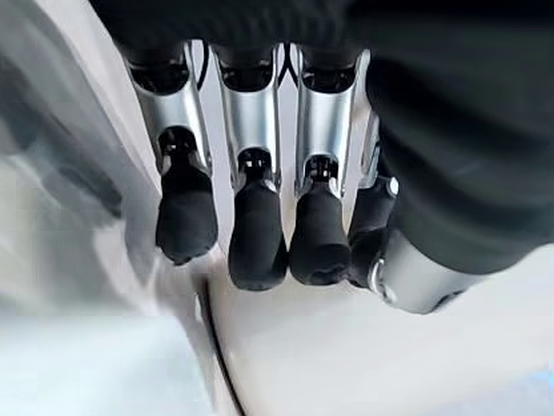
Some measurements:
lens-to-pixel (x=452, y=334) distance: 16 cm
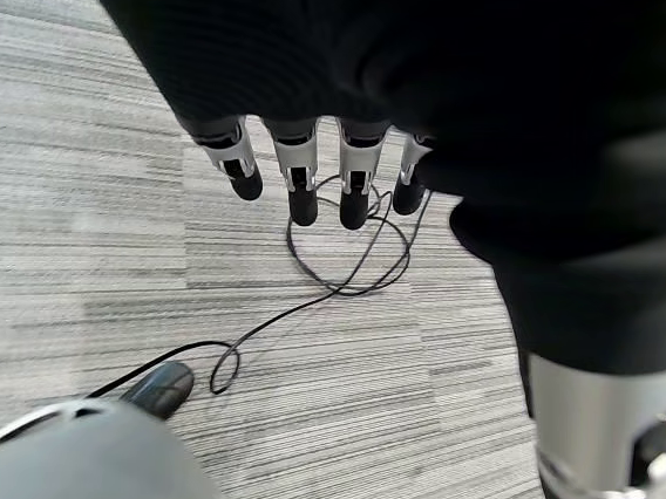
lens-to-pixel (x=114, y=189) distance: 65 cm
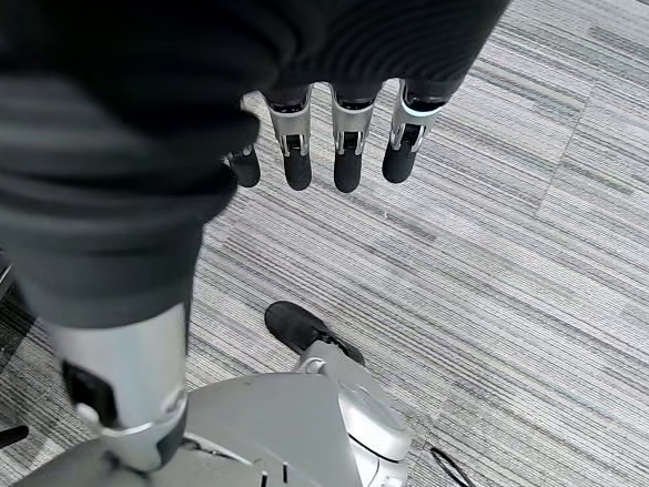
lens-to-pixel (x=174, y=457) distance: 10 cm
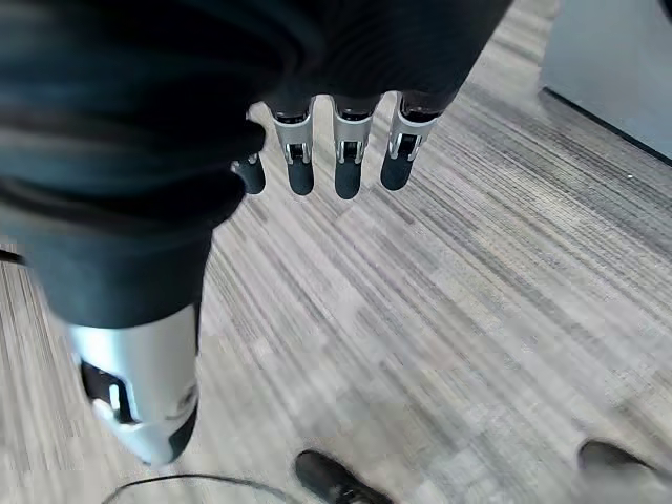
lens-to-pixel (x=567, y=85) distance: 55 cm
